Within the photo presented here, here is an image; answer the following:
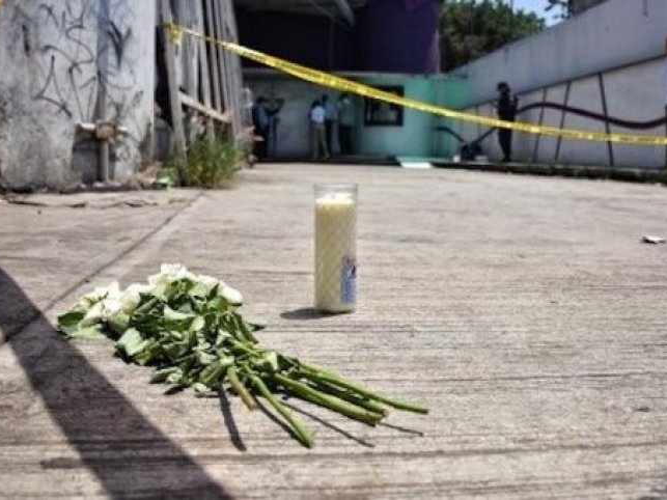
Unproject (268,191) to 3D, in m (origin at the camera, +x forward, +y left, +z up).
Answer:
(8.51, 0.68, 0.61)

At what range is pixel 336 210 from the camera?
2.64 meters

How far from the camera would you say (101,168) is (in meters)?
7.11

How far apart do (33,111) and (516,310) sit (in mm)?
4478

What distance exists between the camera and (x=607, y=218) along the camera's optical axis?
6.13 meters

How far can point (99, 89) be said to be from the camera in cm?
704

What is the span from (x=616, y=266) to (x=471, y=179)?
9042 millimetres

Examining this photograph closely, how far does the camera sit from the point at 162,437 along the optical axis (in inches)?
64.1

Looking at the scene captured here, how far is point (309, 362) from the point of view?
2137mm

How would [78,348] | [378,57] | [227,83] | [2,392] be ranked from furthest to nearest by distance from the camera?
[378,57]
[227,83]
[78,348]
[2,392]

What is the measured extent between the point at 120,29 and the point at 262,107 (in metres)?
16.0

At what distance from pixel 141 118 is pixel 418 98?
18490mm

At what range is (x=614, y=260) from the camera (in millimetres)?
3969

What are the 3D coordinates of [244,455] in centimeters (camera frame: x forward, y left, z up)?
(155, 17, -39)

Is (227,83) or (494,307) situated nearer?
(494,307)

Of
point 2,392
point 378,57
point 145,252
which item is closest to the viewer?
point 2,392

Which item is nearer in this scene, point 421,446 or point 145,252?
point 421,446

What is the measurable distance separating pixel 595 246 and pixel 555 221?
4.47 feet

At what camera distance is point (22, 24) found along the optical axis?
5915 mm

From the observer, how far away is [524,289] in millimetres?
3209

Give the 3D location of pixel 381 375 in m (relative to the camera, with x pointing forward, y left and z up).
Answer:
(2.06, -0.12, -0.31)

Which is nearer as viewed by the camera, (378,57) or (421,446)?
(421,446)

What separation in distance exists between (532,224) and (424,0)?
66.8 feet
